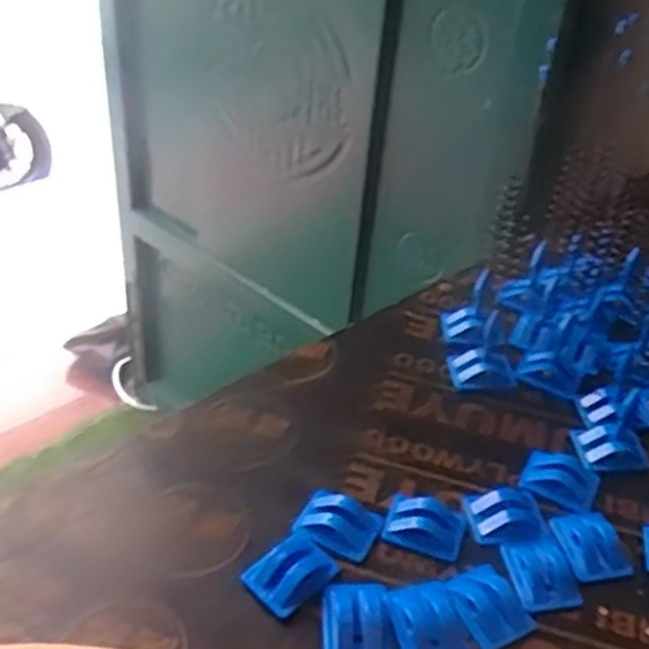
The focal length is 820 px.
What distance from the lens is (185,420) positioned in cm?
53.4

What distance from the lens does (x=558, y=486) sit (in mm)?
503

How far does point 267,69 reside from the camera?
1.06 m

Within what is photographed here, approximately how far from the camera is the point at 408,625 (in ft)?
1.38

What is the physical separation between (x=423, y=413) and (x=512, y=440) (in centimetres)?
6.2

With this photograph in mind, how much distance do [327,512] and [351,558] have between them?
0.03 meters

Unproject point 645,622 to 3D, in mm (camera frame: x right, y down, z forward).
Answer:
(176, 163, 443)

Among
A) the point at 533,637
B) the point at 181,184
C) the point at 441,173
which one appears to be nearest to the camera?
the point at 533,637

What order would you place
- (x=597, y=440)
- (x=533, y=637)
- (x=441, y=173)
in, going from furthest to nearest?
(x=441, y=173)
(x=597, y=440)
(x=533, y=637)

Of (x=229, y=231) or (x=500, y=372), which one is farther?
(x=229, y=231)

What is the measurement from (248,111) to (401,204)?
11.25 inches

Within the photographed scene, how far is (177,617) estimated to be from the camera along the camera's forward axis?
0.43 meters

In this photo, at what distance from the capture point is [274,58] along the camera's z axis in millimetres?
1047

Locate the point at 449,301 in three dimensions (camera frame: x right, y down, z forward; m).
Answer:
(0.102, -0.019, 0.660)

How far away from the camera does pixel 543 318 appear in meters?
0.62

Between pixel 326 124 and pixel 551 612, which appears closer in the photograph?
pixel 551 612

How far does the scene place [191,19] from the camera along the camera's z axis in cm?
122.7

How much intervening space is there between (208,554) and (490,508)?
0.17 metres

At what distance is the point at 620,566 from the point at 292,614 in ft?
0.62

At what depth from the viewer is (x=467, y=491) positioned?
0.50 metres

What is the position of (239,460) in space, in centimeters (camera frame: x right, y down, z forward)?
(-5.2, 8.4, 51.0)

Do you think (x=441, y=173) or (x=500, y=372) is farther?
(x=441, y=173)

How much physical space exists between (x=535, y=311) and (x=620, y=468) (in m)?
0.14
